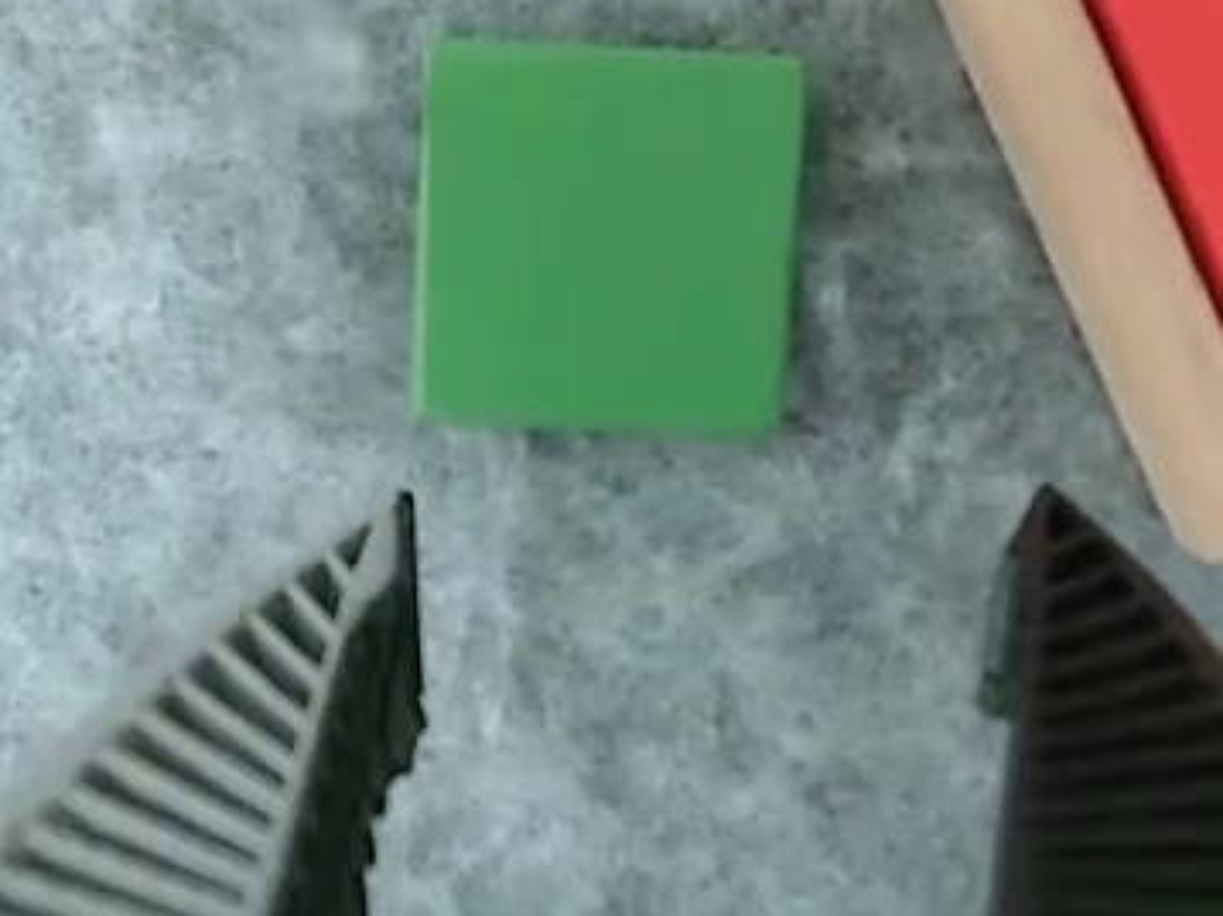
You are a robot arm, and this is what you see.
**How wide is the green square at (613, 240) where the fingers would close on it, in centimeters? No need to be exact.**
Somewhere near 3 centimetres.

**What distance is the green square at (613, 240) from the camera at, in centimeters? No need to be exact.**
The camera is 13 centimetres from the green square at (613, 240).

